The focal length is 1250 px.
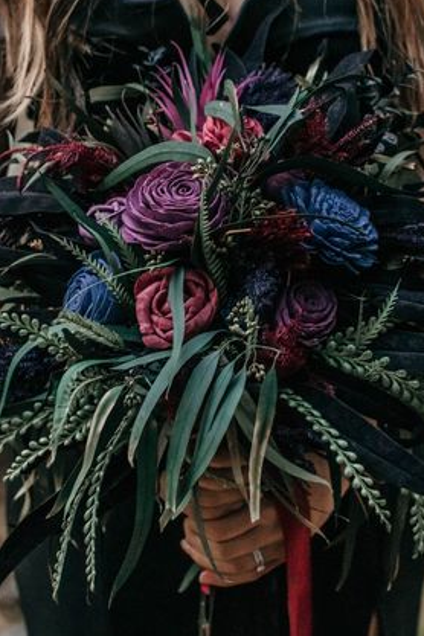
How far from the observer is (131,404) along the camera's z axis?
149 centimetres

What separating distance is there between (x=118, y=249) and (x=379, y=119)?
397 mm

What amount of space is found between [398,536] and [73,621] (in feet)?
1.81

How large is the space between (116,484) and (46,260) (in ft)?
0.99

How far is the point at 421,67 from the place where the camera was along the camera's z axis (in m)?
2.04

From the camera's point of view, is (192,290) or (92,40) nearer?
(192,290)

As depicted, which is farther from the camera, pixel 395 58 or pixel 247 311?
pixel 395 58

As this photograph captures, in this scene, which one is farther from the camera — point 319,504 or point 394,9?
point 394,9

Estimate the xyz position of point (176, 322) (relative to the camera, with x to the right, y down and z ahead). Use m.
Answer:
(-0.04, 0.01, 1.46)

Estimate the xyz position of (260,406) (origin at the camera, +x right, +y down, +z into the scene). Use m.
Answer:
(0.05, 0.10, 1.43)

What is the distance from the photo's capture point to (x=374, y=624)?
6.43ft

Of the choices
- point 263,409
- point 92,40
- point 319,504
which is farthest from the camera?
point 92,40

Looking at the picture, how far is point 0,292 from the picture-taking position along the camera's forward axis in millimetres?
1665

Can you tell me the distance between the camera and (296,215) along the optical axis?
1513 millimetres

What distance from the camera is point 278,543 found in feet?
5.69

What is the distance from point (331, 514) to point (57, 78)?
807 mm

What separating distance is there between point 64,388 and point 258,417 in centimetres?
23

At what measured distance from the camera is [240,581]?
170 cm

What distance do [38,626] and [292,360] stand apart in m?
0.82

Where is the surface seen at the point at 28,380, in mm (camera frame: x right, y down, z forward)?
(-235, 80, 1602)

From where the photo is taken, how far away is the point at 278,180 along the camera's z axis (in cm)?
157

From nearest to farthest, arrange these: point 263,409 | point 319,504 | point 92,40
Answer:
point 263,409
point 319,504
point 92,40

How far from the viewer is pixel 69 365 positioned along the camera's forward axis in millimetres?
1530
